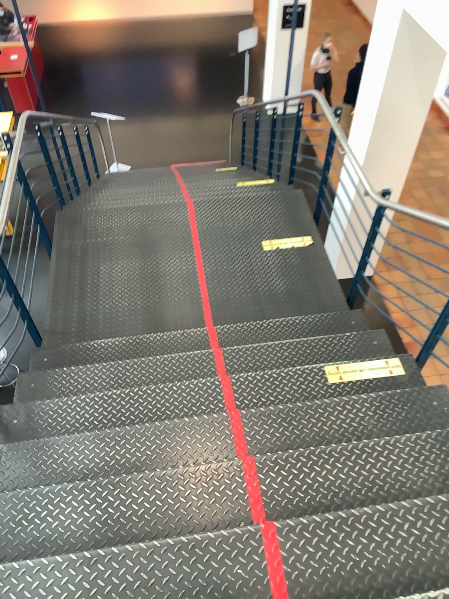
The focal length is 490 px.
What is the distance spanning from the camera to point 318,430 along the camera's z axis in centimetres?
215

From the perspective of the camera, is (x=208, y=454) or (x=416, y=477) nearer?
(x=416, y=477)

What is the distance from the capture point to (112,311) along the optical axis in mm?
3510

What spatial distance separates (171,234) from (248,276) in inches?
30.2

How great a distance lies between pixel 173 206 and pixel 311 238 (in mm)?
1270

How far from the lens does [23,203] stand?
3426 millimetres

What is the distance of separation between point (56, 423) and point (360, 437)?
4.60ft

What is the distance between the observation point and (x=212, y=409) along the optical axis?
2.36 m

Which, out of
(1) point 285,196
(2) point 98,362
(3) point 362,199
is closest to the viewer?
(2) point 98,362

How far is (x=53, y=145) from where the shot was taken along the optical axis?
4672mm

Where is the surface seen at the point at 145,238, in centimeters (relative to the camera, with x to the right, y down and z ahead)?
(-64, -44, 402)

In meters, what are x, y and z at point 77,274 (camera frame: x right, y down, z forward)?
(-1.11, -0.15, 3.76)

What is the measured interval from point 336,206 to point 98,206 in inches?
84.0

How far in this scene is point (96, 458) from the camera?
2.10 meters

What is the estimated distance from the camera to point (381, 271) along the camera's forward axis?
310cm

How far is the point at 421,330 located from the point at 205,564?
1711mm

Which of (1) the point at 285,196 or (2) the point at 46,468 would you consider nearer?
(2) the point at 46,468

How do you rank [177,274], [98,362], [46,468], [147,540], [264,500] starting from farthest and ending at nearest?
[177,274]
[98,362]
[46,468]
[264,500]
[147,540]

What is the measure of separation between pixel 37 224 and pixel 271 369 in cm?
207

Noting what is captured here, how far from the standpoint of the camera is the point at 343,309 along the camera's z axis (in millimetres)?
3408

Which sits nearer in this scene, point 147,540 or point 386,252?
point 147,540

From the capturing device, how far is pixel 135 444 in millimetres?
2174

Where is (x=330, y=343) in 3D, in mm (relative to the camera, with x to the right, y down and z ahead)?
(631, 301, 2934)
